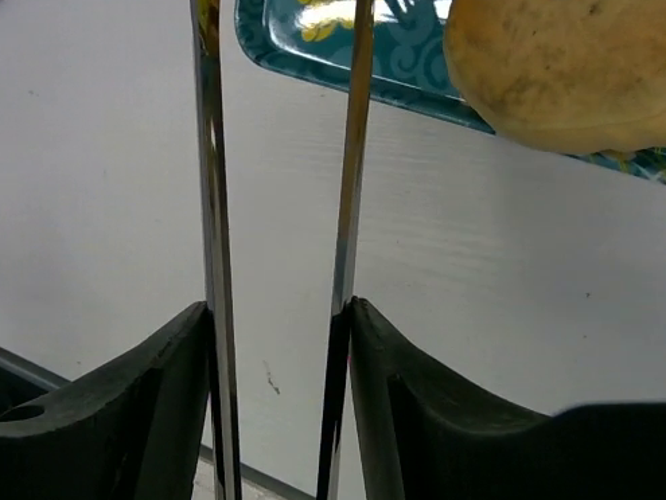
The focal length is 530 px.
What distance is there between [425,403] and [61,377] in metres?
0.46

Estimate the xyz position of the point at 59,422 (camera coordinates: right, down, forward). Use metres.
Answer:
(-0.035, 0.022, 0.066)

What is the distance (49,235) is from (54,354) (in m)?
0.11

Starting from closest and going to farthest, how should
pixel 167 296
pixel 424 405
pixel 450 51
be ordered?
pixel 424 405 → pixel 450 51 → pixel 167 296

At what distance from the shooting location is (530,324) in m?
0.24

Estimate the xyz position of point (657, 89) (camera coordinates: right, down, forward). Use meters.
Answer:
(0.090, -0.045, 0.151)

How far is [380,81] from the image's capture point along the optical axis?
242mm

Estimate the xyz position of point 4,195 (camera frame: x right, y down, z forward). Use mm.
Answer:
(-272, -45, 420)

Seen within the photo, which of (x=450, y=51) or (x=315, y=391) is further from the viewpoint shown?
(x=315, y=391)

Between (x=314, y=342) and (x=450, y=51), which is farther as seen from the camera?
(x=314, y=342)

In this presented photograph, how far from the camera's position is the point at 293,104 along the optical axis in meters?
0.27

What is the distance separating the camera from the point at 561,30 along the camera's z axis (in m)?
0.17

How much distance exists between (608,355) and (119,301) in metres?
0.31

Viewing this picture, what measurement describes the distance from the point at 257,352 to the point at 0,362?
1.032ft

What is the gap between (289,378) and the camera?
0.32m

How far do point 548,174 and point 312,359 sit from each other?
0.532 ft

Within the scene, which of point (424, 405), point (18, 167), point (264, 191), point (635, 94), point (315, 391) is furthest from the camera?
point (18, 167)

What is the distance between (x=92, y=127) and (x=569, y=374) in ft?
1.04

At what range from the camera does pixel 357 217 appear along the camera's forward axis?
269mm

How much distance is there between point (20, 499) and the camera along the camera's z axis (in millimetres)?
46

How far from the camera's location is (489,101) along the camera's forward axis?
192 millimetres

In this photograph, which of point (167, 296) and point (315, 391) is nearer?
point (315, 391)

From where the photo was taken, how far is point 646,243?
0.696 feet
